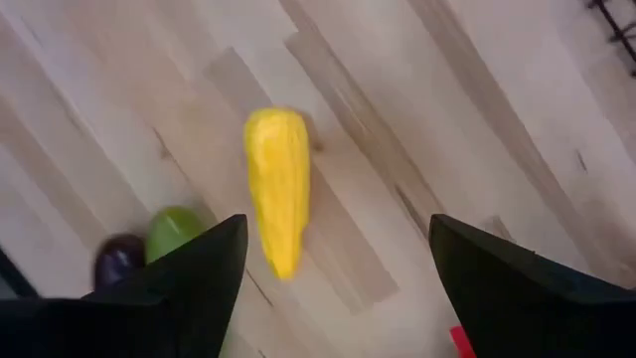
Cropping away the upper part of the picture bit by bit, which of the dark purple eggplant seen at (120, 259) or the long yellow veggie seen at (276, 143) is the last to remain? the dark purple eggplant
If someone meant to list the long yellow veggie seen at (276, 143) and the dark purple eggplant seen at (120, 259) from right to left but mistakenly went left to right, which would they name first, the dark purple eggplant seen at (120, 259) or the long yellow veggie seen at (276, 143)? the dark purple eggplant
Split the photo with one vertical cut so the dark purple eggplant seen at (120, 259) and the long yellow veggie seen at (276, 143) land in different parts: is the long yellow veggie seen at (276, 143) in the right or left part? right
Tearing strips off a print of this image starting at its bottom, which of the dark purple eggplant seen at (120, 259) or the long yellow veggie seen at (276, 143) is torn away first? the dark purple eggplant
